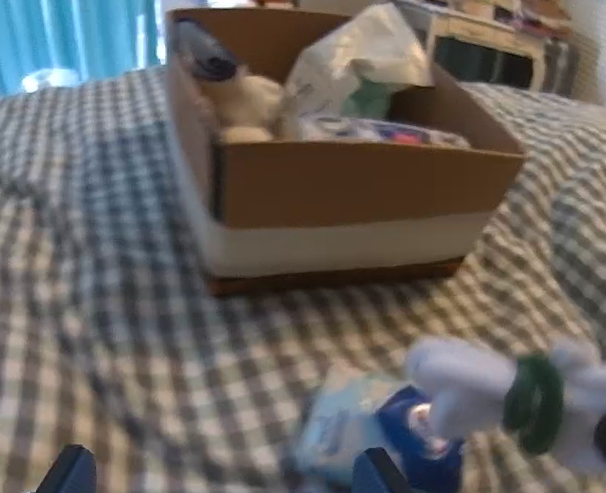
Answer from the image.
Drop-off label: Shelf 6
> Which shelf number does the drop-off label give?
The label gives shelf 6.
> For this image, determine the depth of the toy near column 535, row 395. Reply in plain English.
It's about 13 cm away.
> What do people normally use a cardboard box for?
It is normally used for storing or carrying things.
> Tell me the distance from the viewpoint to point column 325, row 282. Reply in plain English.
Close to 27 cm.
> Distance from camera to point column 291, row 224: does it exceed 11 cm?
yep
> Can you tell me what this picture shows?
An open cardboard box filled with assorted items sits on a checkered cloth, with a blue and white package and a whitish plush-looking object with a green band in front of it.
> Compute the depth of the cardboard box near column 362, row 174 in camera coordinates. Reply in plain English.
Roughly 21 cm from the viewpoint.
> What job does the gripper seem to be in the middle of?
Handling items near a box
